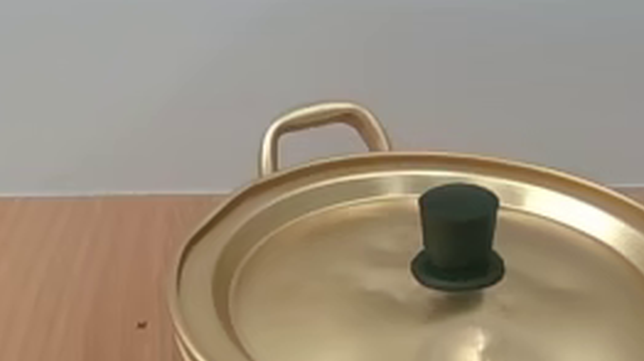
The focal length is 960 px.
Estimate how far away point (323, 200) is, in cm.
34.4
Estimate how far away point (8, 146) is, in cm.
48.3
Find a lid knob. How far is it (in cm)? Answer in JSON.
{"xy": [453, 259], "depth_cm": 28.1}
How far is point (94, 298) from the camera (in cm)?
41.6
